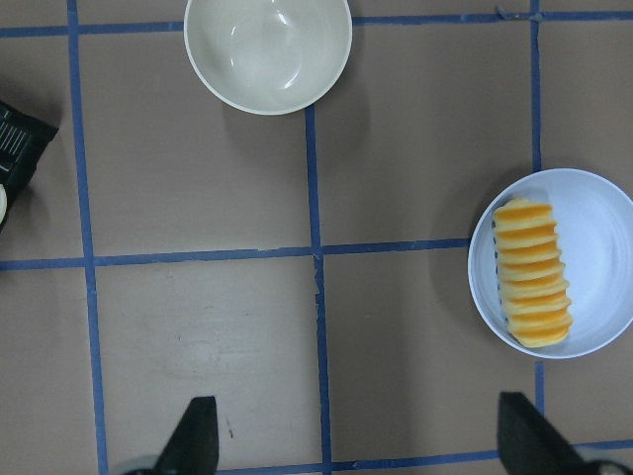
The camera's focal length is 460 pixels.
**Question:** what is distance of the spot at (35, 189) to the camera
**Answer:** 47.5cm

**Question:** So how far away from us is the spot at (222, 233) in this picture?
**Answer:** 48.6cm

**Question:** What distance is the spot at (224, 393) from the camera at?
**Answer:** 49.4cm

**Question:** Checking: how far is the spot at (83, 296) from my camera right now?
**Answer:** 48.2cm

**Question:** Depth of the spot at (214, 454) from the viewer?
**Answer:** 14.0cm

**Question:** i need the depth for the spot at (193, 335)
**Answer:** 49.0cm

